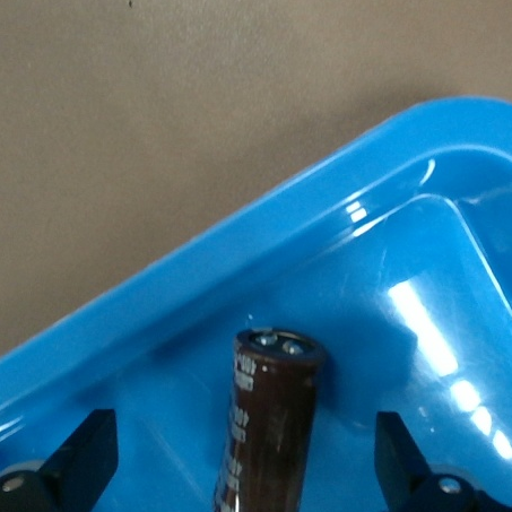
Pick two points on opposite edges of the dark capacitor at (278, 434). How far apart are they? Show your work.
Real span ≈ 2.5 cm
Opposite edges: (230, 428), (310, 439)
Span in pixels = sqrt((310 - 230)^2 + (439 - 428)^2) = 81 px
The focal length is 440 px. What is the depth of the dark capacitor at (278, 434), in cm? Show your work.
Depth = focal length * real span / span in pixels = 440 * 2.5 / 81 = 13.6 cm
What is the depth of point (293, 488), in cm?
13.3
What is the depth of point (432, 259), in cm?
14.5
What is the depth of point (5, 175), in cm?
15.1
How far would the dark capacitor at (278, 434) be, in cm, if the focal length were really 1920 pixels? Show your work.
Depth = focal length * real span / span in pixels = 1920 * 2.5 / 81 = 59.3 cm
